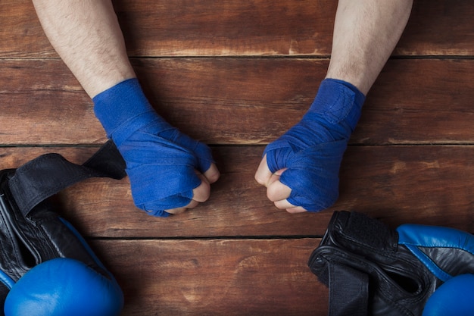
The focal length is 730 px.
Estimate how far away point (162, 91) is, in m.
0.922
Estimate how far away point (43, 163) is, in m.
0.855
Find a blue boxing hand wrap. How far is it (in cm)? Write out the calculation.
Pixel: (151, 148)
Edge pixels: (110, 88), (188, 203)
Size in the image = √((188 - 110)² + (203 - 88)²) = 139 px
Physical size ≈ 16.0 cm
Depth = focal length × physical size / size in the image = 730 × 16.0 / 139 = 84.0 cm
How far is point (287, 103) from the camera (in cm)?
91.5
